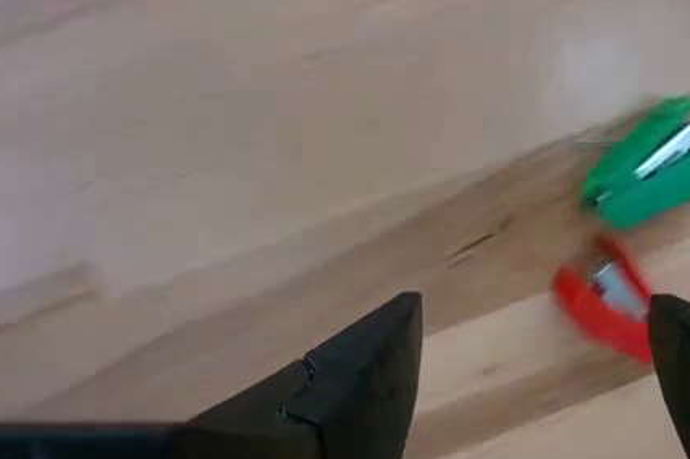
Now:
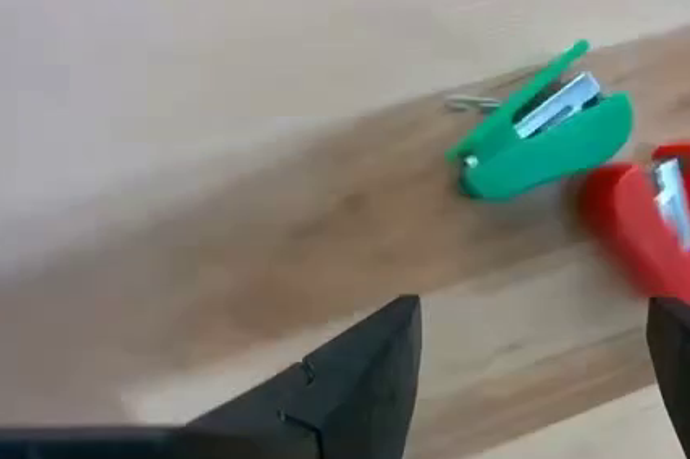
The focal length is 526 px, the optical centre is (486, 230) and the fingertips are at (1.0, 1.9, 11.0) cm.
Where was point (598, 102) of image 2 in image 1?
out of view
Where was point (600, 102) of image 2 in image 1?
out of view
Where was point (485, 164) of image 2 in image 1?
[612, 200]
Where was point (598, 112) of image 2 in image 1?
out of view
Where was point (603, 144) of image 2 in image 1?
out of view
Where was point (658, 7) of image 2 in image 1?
out of view
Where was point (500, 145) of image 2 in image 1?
[625, 185]
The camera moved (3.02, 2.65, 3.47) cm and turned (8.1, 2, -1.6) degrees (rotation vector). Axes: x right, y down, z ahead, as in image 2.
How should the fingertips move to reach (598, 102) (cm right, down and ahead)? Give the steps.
In image 1: out of view, so can't triangulate
Estimated depth ≈ 11.3 cm
Right of the camera = (x − centre x) × depth ÷ focal length = (598 − 486) × 11.3 ÷ 526 = 2.4 cm
Down from the camera = (y − centre y) × depth ÷ focal length = (102 − 230) × 11.3 ÷ 526 = -2.7 cm
Offset = (right, down, depth) − fingertips = (2.4, -2.7, 11.3) − (1.0, 1.9, 11.0) = (1.4, -4.6, 0.3) cm
Would the fingertips close on that exact spot? no
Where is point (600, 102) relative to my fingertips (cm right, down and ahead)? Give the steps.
In image 1: out of view, so can't triangulate
Estimated depth ≈ 11.2 cm
Right of the camera = (x − centre x) × depth ÷ focal length = (600 − 486) × 11.2 ÷ 526 = 2.4 cm
Down from the camera = (y − centre y) × depth ÷ focal length = (102 − 230) × 11.2 ÷ 526 = -2.7 cm
Offset = (right, down, depth) − fingertips = (2.4, -2.7, 11.2) − (1.0, 1.9, 11.0) = (1.4, -4.6, 0.2) cm
Would the fingertips close on that exact spot? no
